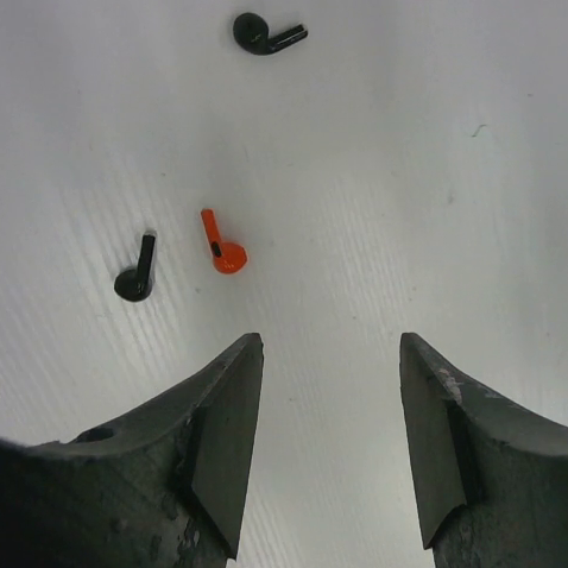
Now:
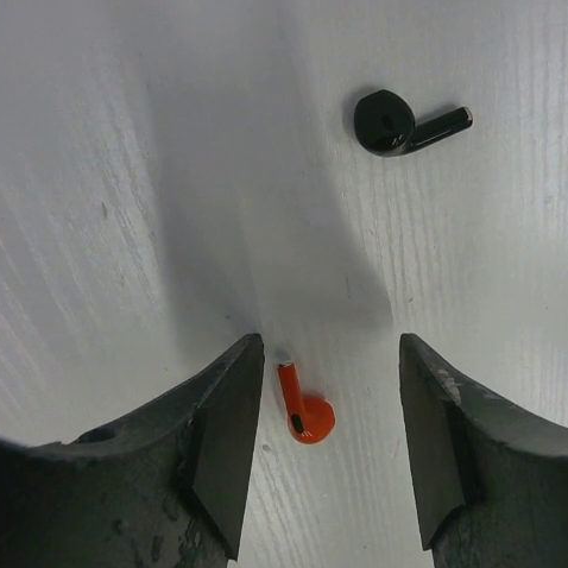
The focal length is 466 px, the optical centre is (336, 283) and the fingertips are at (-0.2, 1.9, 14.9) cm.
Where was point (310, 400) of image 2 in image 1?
[227, 243]
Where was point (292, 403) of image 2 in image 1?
[213, 235]
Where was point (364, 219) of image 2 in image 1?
[248, 100]
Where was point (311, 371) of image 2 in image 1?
[225, 216]
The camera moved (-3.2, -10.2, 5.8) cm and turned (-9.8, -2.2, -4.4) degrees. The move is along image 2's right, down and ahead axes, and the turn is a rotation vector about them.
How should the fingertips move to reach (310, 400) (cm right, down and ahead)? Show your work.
In image 1: (227, 243)
Lens distortion: small
Corrected for the turn = (227, 243) rotated by (9.8, 2.2, 4.4) degrees = (249, 154)
Shift in y = 154 - 400 = -246 px
Pixels from centre = 154 - 283 = -129 px
Depth = (focal length * move down - pixels from centre * move ahead) / shift = (466 * (-10.2) - (-129) * 5.8) / (-246) = (-4753.2 - (-748.2)) / (-246) = -4005 / (-246) = 16.3 cm
Right of the camera = (x - centre x) * depth / focal length = (310 - 336) * 16.3 / 466 = -0.9 cm
Down from the camera = (y - centre y) * depth / focal length = (400 - 283) * 16.3 / 466 = 4.1 cm
From the fingertips = (right, down, depth) - fingertips = (-0.9, 4.1, 16.3) - (-0.2, 1.9, 14.9) = (-0.7, 2.2, 1.4) cm
Is that point where the fingertips would close? no
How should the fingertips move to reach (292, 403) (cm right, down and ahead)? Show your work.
In image 1: (213, 235)
Lens distortion: small
Corrected for the turn = (213, 235) rotated by (9.8, 2.2, 4.4) degrees = (235, 144)
Shift in y = 144 - 403 = -259 px
Pixels from centre = 144 - 283 = -139 px
Depth = (focal length * move down - pixels from centre * move ahead) / shift = (466 * (-10.2) - (-139) * 5.8) / (-259) = (-4753.2 - (-806.2)) / (-259) = -3947 / (-259) = 15.2 cm
Right of the camera = (x - centre x) * depth / focal length = (292 - 336) * 15.2 / 466 = -1.4 cm
Down from the camera = (y - centre y) * depth / focal length = (403 - 283) * 15.2 / 466 = 3.9 cm
From the fingertips = (right, down, depth) - fingertips = (-1.4, 3.9, 15.2) - (-0.2, 1.9, 14.9) = (-1.2, 2.0, 0.3) cm
Is that point where the fingertips would close? maybe
